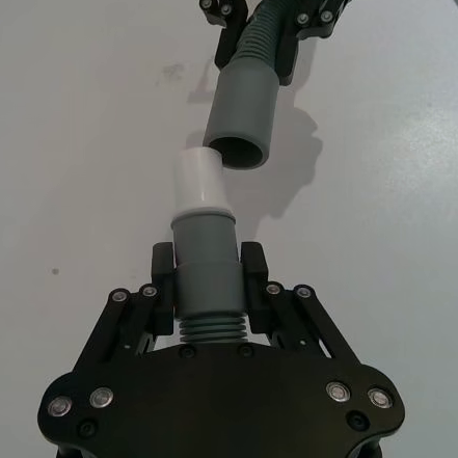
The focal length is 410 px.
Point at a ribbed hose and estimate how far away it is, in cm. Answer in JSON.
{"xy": [211, 328], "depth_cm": 13.4}
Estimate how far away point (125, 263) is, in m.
0.25
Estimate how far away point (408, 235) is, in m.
0.23
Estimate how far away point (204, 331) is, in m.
0.14
